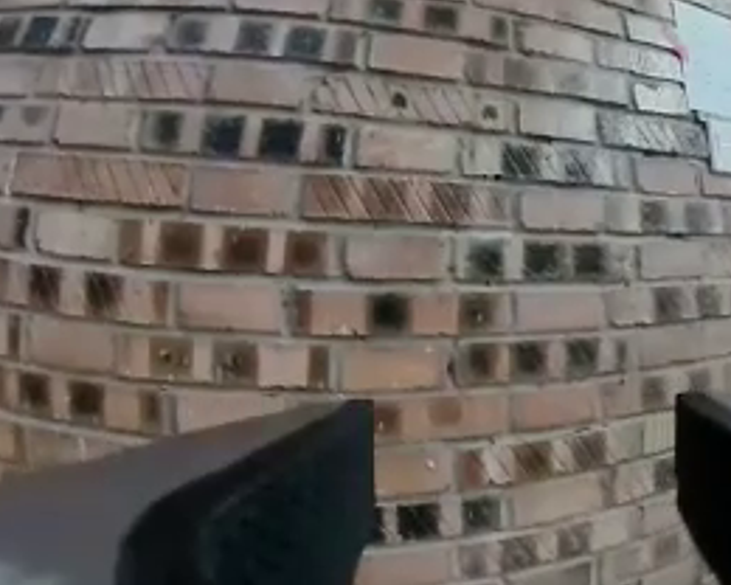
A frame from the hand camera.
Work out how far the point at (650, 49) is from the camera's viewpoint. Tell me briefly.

The depth is 46 centimetres.

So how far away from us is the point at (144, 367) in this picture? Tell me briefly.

About 48 centimetres.

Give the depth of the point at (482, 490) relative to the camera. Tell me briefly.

It's roughly 48 centimetres from the lens.

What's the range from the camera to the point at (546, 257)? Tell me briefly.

Approximately 47 centimetres.

